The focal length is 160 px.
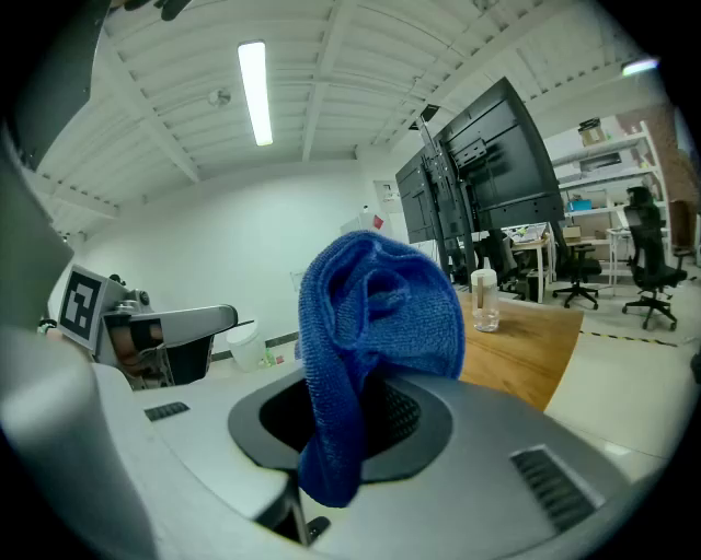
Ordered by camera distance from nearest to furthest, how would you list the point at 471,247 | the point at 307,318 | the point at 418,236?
the point at 307,318
the point at 471,247
the point at 418,236

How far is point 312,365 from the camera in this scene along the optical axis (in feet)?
0.213

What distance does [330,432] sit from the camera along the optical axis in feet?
0.207

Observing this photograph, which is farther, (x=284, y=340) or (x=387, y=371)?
(x=284, y=340)

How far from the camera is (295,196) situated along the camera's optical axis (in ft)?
7.479

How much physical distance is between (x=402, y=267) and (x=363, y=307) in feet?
0.111

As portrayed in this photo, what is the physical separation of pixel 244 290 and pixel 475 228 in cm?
265.0

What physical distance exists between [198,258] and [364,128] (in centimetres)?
317.7

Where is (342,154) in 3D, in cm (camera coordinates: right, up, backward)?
(-10.5, 212.9, -243.4)

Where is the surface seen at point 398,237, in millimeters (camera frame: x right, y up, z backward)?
(816, 682, -2615)

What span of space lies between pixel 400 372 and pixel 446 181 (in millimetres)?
1083

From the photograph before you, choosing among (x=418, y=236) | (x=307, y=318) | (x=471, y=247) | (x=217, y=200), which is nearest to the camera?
(x=307, y=318)

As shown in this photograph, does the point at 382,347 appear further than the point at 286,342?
No

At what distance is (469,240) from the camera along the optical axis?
0.743m

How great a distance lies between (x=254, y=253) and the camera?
7.155 ft

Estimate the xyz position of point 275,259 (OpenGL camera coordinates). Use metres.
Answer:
(-1.051, 0.282, -2.265)

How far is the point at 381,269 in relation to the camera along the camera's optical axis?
0.090m

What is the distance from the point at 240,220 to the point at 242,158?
3.183 ft

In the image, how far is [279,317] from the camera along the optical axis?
2.332m

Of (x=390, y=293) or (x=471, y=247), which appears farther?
(x=471, y=247)

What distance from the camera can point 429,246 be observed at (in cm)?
277.1

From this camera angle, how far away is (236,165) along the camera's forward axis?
195.2 cm

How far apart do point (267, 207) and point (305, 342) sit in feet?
8.708
